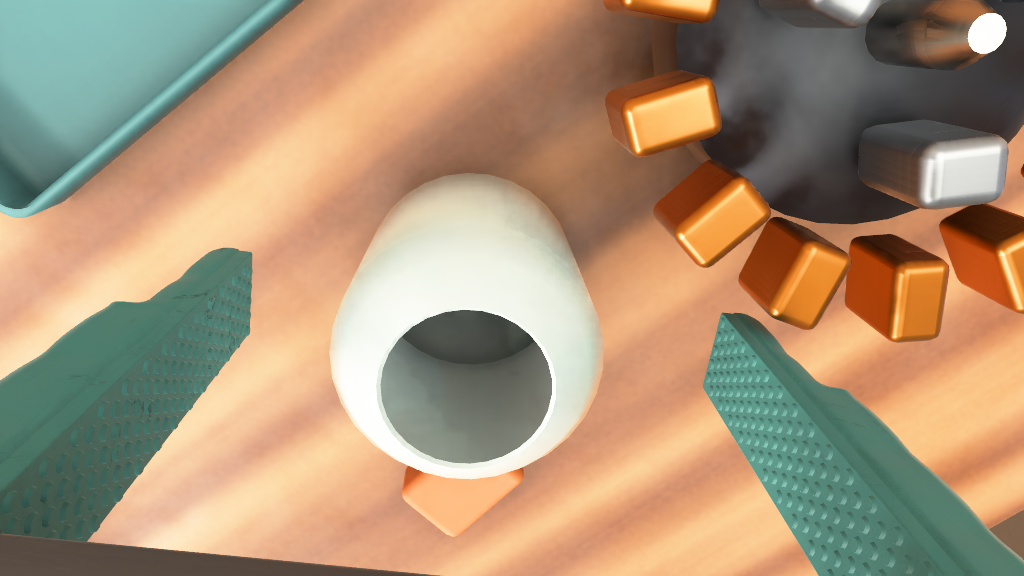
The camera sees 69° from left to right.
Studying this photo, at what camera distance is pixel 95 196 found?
242 mm

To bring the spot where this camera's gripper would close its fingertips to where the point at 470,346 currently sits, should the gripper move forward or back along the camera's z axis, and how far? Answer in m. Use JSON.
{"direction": "forward", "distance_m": 0.053}

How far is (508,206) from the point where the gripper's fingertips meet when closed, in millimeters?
33

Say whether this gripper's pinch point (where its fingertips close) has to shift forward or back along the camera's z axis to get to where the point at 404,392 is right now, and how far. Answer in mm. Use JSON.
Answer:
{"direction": "forward", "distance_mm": 20}

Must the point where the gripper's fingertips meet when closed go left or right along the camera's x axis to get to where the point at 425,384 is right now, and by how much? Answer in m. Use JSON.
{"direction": "left", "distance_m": 0.021}

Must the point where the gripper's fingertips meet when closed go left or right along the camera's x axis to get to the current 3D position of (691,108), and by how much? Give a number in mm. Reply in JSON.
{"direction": "right", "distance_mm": 47}

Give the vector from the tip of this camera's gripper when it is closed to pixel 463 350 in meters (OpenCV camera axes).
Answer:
(-0.010, 0.012, 0.053)

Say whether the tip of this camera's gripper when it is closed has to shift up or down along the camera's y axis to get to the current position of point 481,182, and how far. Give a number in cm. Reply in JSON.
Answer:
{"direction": "up", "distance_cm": 4.2}

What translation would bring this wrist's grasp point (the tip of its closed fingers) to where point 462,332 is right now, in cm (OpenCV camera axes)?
(-1.0, 0.6, 5.1)

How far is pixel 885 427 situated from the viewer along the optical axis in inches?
5.95

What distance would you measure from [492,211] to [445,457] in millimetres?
69

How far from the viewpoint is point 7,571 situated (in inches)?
2.68

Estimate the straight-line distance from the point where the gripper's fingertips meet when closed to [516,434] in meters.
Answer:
0.03

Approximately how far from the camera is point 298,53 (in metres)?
0.23

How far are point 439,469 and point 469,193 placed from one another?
7.9 cm

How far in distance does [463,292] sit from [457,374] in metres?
0.09

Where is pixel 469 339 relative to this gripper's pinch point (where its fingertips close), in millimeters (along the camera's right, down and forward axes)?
(-8, 8, 52)

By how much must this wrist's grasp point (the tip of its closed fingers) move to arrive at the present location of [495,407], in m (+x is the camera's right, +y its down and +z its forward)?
(0.002, 0.028, 0.024)

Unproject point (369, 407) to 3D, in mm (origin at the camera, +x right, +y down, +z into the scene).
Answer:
(-34, 29, 178)

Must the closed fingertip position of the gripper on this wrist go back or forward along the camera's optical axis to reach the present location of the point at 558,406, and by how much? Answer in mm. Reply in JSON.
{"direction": "back", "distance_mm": 30}
